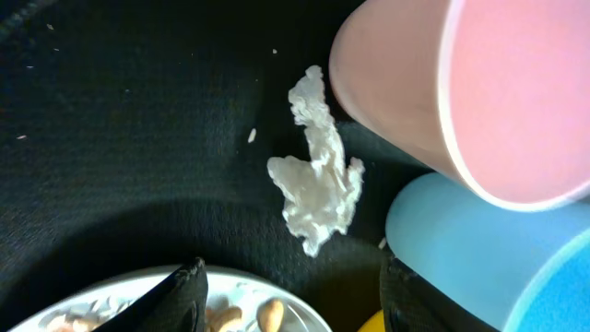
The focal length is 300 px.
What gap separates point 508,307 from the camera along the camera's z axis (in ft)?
0.309

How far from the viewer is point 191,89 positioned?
125mm

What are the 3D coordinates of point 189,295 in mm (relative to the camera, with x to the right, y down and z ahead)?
(-29, 34, 80)

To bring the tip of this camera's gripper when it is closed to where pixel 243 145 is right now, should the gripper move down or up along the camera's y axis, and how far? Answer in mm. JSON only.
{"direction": "up", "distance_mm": 44}

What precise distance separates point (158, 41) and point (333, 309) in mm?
166

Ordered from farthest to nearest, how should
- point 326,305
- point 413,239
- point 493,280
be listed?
point 326,305 → point 413,239 → point 493,280

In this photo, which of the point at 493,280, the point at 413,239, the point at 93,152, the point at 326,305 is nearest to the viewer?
the point at 493,280

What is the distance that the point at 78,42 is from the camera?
110 millimetres

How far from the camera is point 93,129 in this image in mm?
119

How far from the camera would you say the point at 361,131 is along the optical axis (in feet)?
0.498

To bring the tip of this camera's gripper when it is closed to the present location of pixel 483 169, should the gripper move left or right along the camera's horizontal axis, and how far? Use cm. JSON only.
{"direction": "right", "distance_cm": 4.8}

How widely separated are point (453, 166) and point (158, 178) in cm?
11.5

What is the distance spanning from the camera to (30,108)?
0.368 feet

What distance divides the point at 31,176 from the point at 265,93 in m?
0.100

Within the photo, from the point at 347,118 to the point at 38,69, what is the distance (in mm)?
127

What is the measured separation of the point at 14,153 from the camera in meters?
0.114

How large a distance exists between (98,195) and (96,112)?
1.36 inches

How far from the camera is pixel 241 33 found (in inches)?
4.90

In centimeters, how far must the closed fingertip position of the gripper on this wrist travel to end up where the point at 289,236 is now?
6.2

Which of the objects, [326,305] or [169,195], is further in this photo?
[326,305]

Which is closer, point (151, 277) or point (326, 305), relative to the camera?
point (151, 277)

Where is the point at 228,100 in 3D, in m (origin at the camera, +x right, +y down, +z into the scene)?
(-0.030, -0.029, 0.130)

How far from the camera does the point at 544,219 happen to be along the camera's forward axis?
3.78 inches

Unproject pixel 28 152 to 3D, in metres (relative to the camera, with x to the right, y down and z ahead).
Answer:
(-0.105, -0.006, 0.115)

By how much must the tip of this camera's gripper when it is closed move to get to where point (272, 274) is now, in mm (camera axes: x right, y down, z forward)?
(-12, 24, 65)

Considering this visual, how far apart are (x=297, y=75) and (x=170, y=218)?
8.7 centimetres

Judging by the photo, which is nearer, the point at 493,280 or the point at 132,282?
the point at 493,280
